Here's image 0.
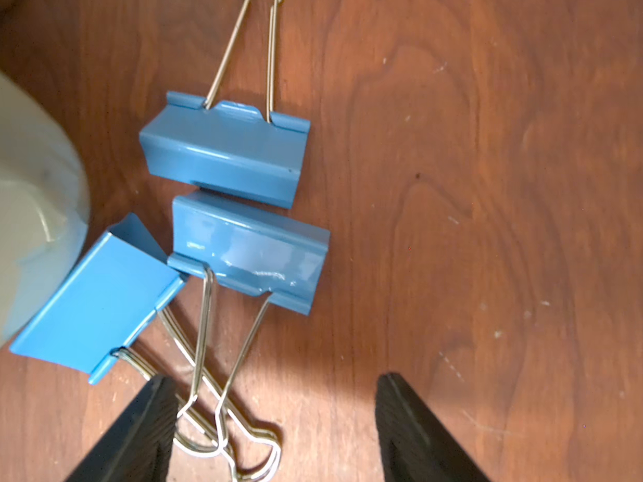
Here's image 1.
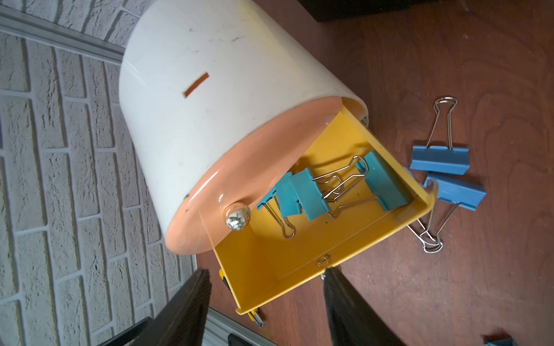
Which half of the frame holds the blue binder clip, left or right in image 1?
Right.
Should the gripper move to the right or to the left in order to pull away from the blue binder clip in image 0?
Right.
